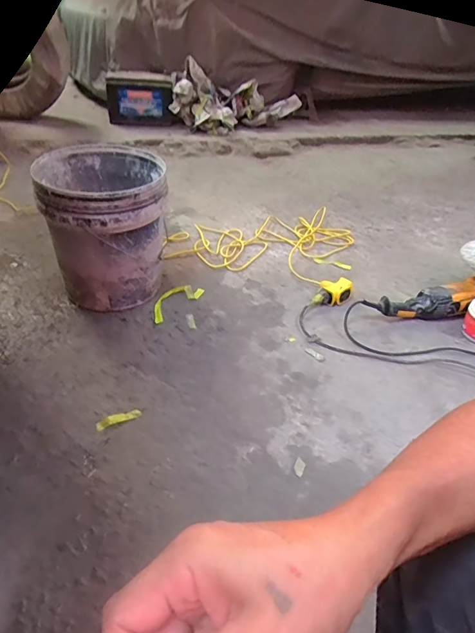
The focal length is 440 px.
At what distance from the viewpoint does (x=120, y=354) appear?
3.196ft

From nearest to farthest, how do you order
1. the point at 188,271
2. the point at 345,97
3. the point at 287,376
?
the point at 287,376, the point at 188,271, the point at 345,97

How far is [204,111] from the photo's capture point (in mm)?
1977

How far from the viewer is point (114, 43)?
1955mm

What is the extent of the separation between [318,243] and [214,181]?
0.541 meters

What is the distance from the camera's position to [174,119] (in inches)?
77.63

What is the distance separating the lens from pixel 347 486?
0.770 metres

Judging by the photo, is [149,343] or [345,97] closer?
[149,343]

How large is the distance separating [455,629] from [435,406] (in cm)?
66.6

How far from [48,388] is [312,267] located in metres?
0.814

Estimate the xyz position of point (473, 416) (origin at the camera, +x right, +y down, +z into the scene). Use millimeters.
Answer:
(169, 72, 312)

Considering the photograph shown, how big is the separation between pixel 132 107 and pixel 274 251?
1.079m

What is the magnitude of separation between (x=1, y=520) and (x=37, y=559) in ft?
0.301

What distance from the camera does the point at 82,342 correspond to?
0.998 meters

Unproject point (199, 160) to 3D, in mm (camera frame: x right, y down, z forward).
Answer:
(-162, -672, 1878)

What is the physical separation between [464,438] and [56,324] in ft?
3.110

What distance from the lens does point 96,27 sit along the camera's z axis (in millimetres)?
1952

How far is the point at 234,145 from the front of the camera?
2.008m

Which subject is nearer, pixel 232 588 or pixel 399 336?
pixel 232 588

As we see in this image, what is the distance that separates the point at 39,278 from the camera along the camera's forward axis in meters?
1.157

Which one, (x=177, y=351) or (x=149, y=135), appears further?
(x=149, y=135)

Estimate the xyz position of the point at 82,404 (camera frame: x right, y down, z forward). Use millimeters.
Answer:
(-309, 176, 869)

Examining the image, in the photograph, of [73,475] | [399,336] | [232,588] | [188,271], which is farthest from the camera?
[188,271]
